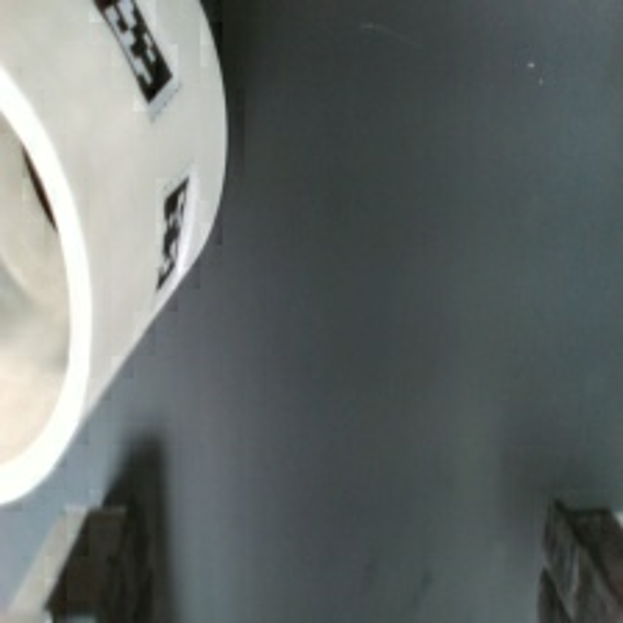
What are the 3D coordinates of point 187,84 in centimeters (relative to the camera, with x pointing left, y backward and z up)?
(4.5, -15.4, 4.4)

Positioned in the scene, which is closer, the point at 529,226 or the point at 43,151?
the point at 43,151

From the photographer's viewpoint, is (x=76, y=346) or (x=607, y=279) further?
(x=607, y=279)

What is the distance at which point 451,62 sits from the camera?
184 mm

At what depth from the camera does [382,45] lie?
0.596 ft

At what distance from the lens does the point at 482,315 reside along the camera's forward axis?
21.0cm

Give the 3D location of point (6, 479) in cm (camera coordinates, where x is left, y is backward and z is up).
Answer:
(7.3, -10.3, -2.3)

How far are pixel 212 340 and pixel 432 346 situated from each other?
0.345 ft

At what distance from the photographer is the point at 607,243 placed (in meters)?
0.204

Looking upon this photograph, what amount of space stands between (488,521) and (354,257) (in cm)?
11.3

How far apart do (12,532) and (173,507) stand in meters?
0.084

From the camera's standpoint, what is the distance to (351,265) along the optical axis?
202 mm

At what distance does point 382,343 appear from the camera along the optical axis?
0.692ft

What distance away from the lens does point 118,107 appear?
11.4 cm

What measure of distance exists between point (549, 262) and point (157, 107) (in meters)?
0.174

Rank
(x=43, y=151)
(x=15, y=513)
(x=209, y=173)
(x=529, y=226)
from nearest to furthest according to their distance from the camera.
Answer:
(x=43, y=151) < (x=209, y=173) < (x=529, y=226) < (x=15, y=513)

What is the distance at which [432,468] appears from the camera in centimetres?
22.8

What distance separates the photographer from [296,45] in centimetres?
18.1

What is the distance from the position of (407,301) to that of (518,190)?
5.6 cm

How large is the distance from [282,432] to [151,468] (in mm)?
67

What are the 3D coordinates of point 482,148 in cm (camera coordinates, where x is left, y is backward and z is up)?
(-7.3, -19.3, 3.9)

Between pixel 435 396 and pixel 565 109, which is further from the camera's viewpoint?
pixel 435 396

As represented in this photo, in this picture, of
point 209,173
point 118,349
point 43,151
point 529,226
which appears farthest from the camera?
point 529,226
